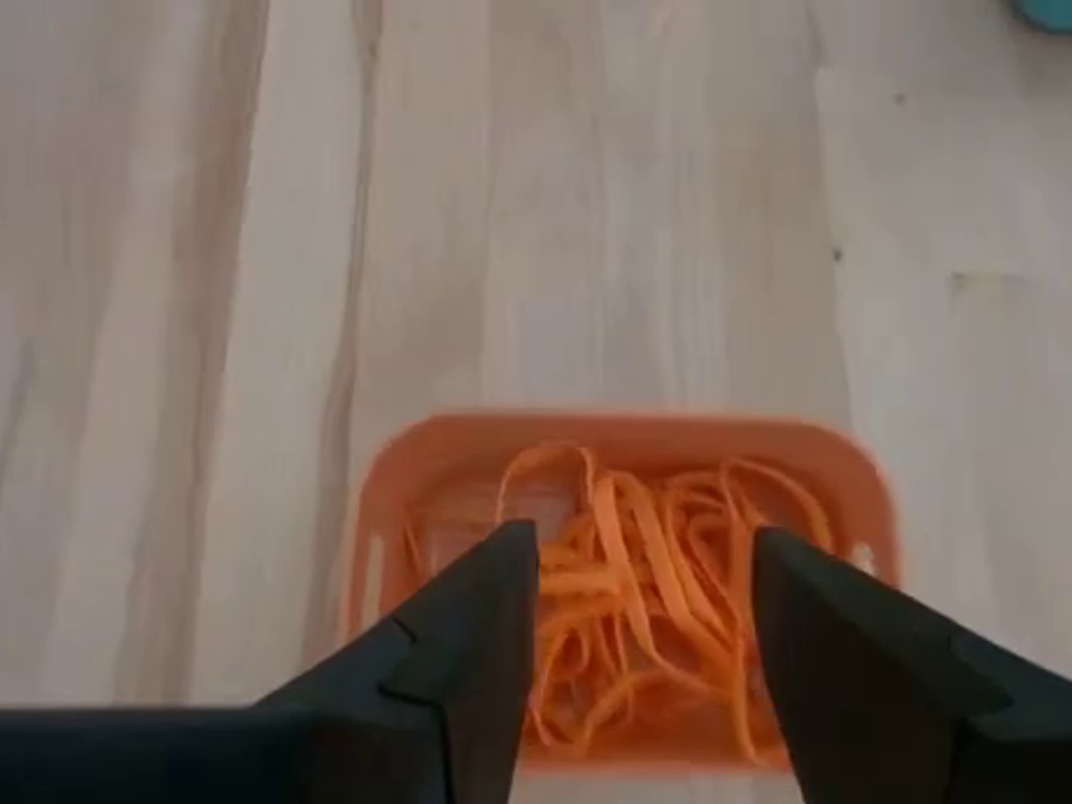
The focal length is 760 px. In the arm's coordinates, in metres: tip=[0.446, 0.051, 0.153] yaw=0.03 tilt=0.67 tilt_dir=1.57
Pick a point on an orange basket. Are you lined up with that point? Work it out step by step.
Orange basket: pixel (434, 469)
Spot straight below the gripper: (607, 609)
Offset right in the image ≈ -0.055 m
Offset up in the image ≈ 0.045 m
Image right, in the arm's axes = (cos(yaw), sin(yaw)) = (cos(0.03), sin(0.03)) = (1.000, 0.030)
Image up, in the arm's axes = (-sin(yaw), cos(yaw)) = (-0.030, 1.000)
Move = offset right × image right + offset up × image up = -0.055 × (1.000, 0.030) + 0.045 × (-0.030, 1.000) = (-0.056, 0.043) m
Goal = tip + move = (0.446, 0.051) + (-0.056, 0.043) = (0.390, 0.094) m
Distance to move = √((-0.056)² + 0.043²) = 0.071 m
Lined up (within 0.02 m)? 0.071 ≥ 0.02, so no
